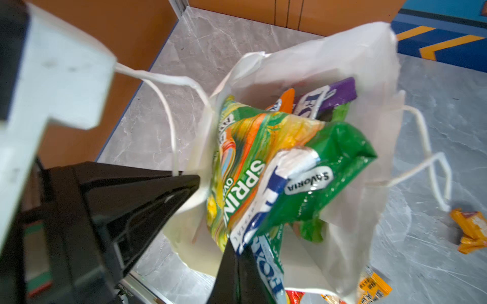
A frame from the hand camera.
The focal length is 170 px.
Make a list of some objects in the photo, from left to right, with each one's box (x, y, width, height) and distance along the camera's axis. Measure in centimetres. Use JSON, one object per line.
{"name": "yellow green snack bag", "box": [207, 96, 169, 207], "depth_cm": 7.7}
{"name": "orange snack wrapper", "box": [266, 88, 29, 26], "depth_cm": 16.7}
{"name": "purple snack bag", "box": [293, 77, 64, 42], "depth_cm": 17.3}
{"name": "orange snack wrapper", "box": [321, 267, 71, 37], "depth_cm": 30.0}

